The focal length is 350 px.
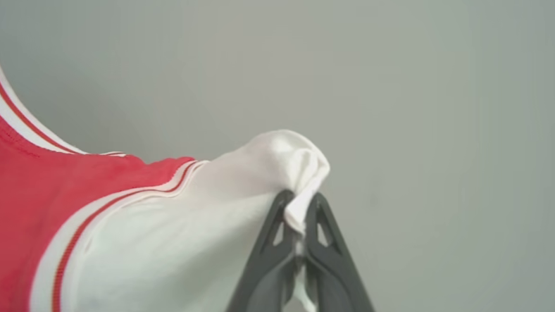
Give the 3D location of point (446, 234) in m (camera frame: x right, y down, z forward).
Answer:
(0.189, 0.088, 0.378)

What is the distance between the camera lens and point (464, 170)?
1.184ft

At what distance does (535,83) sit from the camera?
0.33m

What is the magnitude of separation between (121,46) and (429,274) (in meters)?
0.43

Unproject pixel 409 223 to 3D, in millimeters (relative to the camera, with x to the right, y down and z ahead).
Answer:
(148, 76, 382)

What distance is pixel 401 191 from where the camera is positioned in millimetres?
377

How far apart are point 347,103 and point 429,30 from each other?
10.5 cm

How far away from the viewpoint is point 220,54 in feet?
1.22

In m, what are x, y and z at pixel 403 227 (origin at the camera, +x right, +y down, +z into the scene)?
(0.142, 0.080, 0.384)

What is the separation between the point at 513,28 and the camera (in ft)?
1.06

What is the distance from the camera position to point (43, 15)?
0.39 m

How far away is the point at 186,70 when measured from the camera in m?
0.38

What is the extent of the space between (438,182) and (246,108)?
0.22m

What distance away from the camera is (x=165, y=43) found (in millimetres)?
377

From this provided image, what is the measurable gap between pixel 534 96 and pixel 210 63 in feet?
1.08

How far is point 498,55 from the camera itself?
33.2 centimetres

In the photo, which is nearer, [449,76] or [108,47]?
[449,76]

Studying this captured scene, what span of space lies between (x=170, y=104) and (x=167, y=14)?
0.09 meters

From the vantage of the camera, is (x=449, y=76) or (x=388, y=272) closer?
(x=449, y=76)

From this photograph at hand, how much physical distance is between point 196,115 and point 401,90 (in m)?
0.22
